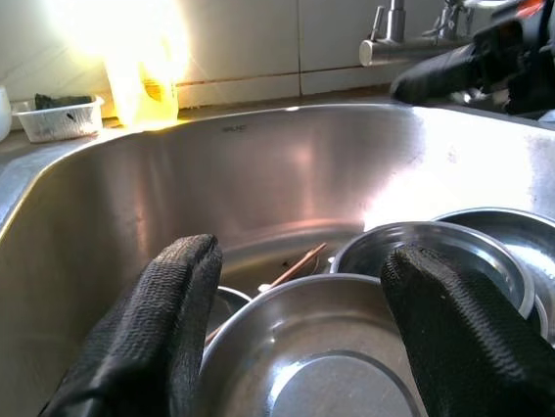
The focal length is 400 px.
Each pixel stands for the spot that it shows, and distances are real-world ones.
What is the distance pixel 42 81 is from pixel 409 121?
0.451 m

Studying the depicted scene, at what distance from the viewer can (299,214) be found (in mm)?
579

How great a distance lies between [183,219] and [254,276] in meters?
0.117

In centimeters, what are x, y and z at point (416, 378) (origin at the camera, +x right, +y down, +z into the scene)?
(3.0, 3.7, 8.5)

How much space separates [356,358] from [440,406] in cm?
23.1

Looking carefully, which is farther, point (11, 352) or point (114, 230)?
point (114, 230)

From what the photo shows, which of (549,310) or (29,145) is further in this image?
(29,145)

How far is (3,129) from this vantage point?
1.352 feet

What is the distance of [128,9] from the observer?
1.589ft

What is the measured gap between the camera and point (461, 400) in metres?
0.066

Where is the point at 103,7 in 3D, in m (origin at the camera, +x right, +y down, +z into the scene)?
(-0.207, -0.239, 0.475)

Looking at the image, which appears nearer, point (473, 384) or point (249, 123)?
point (473, 384)

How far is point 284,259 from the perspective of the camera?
1.786 ft

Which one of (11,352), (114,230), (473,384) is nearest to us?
(473,384)

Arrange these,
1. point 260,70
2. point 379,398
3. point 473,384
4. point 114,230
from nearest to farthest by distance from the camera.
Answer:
1. point 473,384
2. point 379,398
3. point 114,230
4. point 260,70

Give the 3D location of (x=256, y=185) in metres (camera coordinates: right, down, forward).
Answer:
(-0.029, -0.031, 0.551)

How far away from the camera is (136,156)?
45.9 centimetres

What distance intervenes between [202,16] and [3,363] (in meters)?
0.463

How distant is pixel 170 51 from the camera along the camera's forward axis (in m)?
0.471

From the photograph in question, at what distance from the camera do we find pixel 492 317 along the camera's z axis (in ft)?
0.211

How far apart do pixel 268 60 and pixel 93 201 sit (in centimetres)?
31.3

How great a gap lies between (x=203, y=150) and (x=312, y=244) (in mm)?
200

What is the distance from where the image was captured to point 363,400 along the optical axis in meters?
0.260
